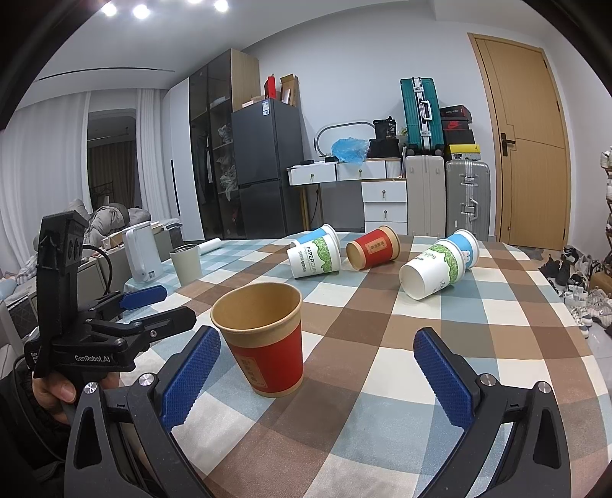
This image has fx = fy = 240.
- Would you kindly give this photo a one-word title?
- Cups
- Can you see whether pixel (192, 361) or the cup located at (264, 345) is farther from the camera? Reply in plain English.
- The cup located at (264, 345) lies farther out.
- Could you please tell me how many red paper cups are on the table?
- There are two red paper cups on the table.
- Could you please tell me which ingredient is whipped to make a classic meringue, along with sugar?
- Egg whites
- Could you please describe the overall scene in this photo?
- A gripper with blue textured pads reaches over a table covered with a checked cloth, where several paper cups are standing or lying on their sides. Another gripper device is held by a hand on the left. Behind the table are suitcases, a dark refrigerator, white drawers and a closed wooden door.
- Estimate depth: pixel (430, 409). Reply in plain English.
- Somewhere near 5.7 inches.
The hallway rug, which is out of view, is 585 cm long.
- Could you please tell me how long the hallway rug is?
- The hallway rug is 585 cm long.
